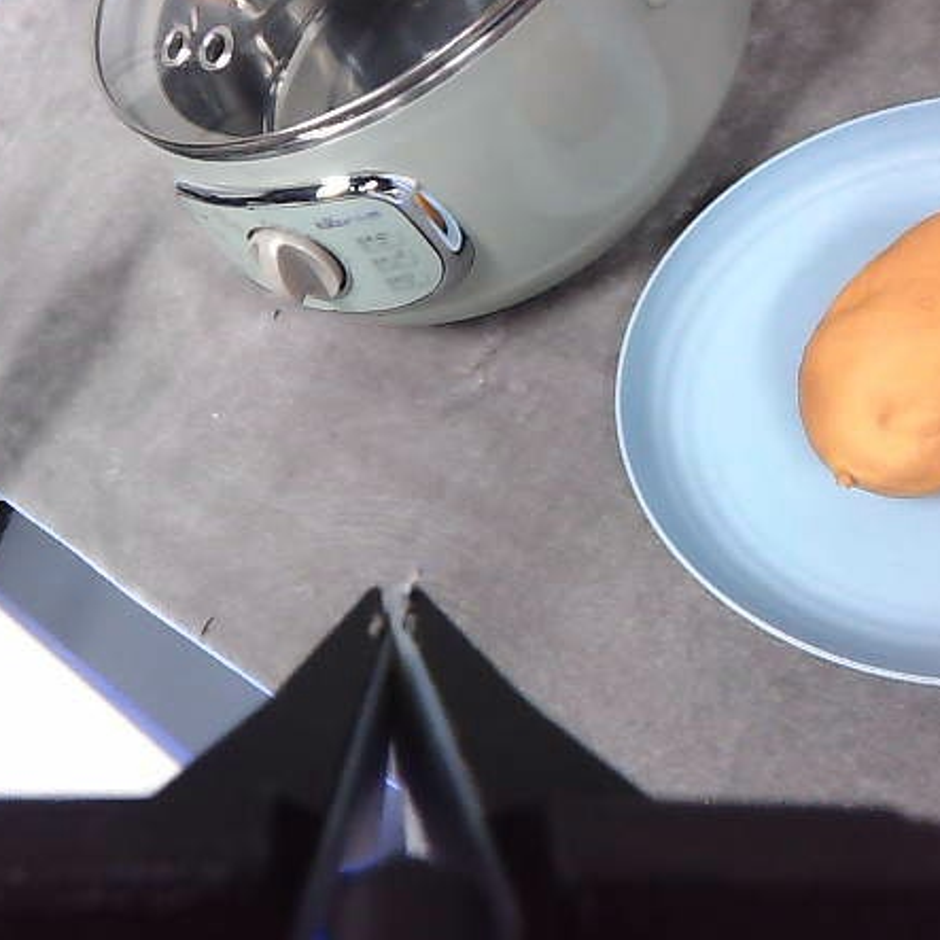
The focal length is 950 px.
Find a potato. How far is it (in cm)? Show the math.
Pixel: (932, 357)
Endpoints: (928, 219), (928, 493)
Size in the image = 493 - 219 = 274 px
Physical size ≈ 8.0 cm
Distance from the camera = focal length * physical size / size in the image = 950 * 8.0 / 274 = 27.7 cm
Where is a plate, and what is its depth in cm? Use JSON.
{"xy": [932, 590], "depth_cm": 28.7}
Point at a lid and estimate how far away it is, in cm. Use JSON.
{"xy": [253, 37], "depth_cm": 44.3}
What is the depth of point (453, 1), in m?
0.457
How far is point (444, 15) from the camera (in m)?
0.459
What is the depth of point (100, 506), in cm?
48.5
